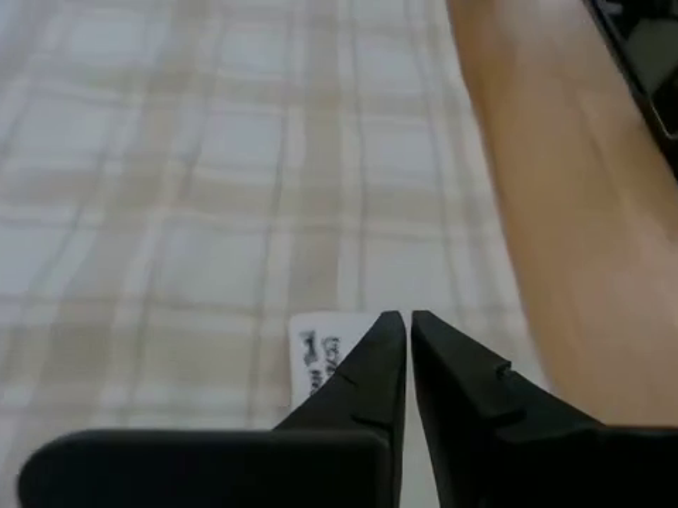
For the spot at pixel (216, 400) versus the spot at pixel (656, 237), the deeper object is the spot at pixel (656, 237).
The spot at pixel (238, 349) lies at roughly seventeen centimetres from the camera.
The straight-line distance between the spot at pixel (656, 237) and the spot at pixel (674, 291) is three centimetres.
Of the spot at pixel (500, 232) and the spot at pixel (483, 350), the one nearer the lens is the spot at pixel (483, 350).
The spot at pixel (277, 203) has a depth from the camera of twenty-one centimetres.
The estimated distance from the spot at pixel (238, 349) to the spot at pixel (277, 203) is seven centimetres.
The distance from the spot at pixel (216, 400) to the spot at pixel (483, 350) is eleven centimetres.
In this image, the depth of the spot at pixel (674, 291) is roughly twenty-one centimetres.
